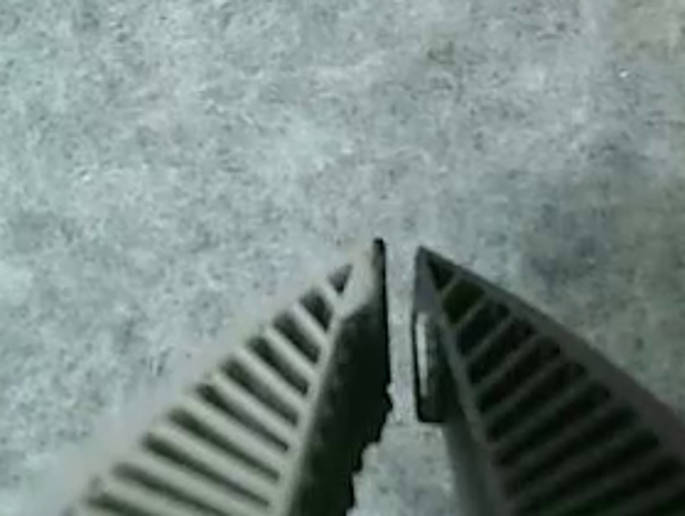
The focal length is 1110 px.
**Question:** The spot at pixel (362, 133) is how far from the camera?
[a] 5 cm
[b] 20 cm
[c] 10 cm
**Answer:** b

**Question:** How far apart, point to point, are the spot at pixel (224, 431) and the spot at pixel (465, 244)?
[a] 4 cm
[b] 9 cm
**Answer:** b

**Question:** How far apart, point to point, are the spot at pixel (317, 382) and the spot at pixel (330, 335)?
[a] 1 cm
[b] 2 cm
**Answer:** a

